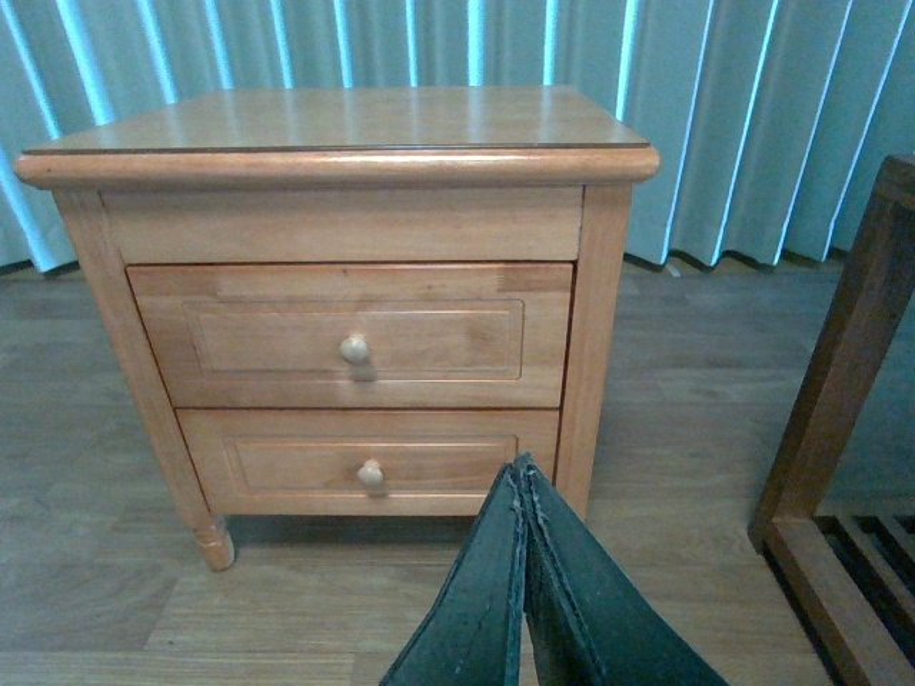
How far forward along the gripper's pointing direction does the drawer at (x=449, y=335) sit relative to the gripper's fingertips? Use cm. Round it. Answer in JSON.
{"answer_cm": 36}
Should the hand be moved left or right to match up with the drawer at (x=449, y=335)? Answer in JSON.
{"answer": "left"}
